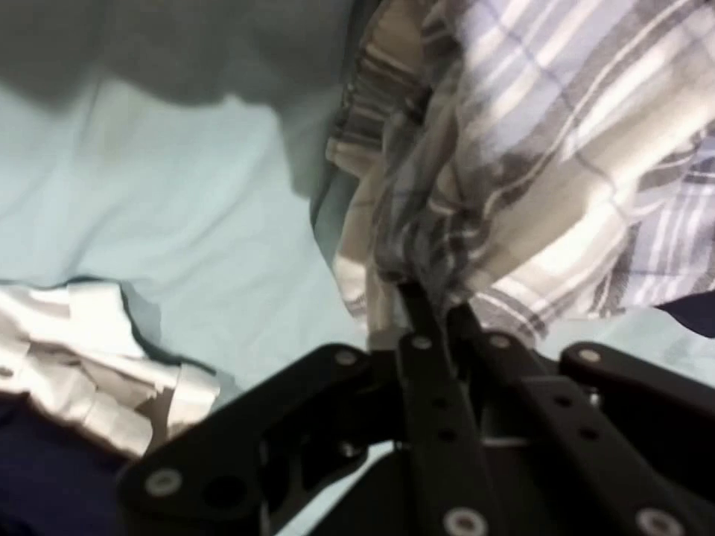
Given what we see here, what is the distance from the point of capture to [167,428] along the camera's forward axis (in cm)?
33.9

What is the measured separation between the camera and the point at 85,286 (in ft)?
0.987

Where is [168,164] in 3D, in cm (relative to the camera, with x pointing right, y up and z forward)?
(-9.5, 5.2, 27.1)

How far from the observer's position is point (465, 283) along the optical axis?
0.150 m

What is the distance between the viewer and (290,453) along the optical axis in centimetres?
10.7

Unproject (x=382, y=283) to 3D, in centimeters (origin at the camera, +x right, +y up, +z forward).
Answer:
(0.7, -0.5, 16.6)

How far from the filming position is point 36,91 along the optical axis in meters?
0.239

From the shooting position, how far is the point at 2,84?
0.234 m

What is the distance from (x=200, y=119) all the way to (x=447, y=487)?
0.228 metres

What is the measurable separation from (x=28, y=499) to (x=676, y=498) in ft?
1.066

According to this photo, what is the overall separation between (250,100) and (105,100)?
66 mm

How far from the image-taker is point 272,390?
0.354 ft

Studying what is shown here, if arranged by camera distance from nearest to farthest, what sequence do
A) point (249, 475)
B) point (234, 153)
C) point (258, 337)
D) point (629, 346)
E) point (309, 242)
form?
point (249, 475), point (234, 153), point (309, 242), point (258, 337), point (629, 346)

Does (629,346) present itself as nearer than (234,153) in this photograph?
No

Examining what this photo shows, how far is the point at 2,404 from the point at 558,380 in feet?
0.944

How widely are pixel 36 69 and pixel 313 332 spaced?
0.680 feet

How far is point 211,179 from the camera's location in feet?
0.915

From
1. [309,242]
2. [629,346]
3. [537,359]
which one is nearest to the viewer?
[537,359]

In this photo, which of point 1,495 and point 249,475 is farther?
point 1,495

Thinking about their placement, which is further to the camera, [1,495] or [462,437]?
[1,495]

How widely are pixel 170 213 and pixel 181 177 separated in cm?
2.2

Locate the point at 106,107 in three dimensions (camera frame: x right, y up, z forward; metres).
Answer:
(-0.116, 0.075, 0.249)

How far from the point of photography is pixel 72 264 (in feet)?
0.971
